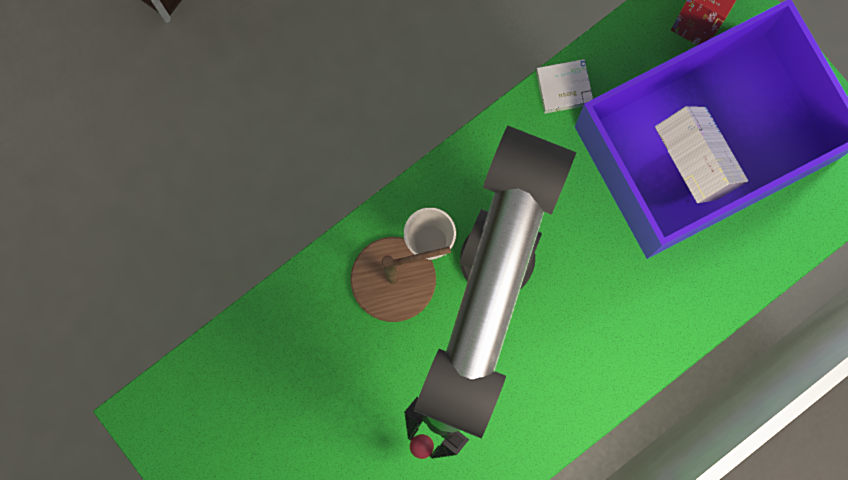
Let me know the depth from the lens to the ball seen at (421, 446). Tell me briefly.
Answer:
The camera is 2.23 m from the ball seen at (421, 446).
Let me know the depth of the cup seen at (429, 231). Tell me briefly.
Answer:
The camera is 2.30 m from the cup seen at (429, 231).
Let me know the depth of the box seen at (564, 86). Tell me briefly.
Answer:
The camera is 2.40 m from the box seen at (564, 86).
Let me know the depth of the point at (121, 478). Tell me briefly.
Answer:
The camera is 2.96 m from the point at (121, 478).
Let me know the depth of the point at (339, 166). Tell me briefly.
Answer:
The camera is 3.05 m from the point at (339, 166).
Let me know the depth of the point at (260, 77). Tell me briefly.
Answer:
The camera is 3.08 m from the point at (260, 77).
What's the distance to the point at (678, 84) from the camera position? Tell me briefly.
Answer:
Close to 2.42 m.
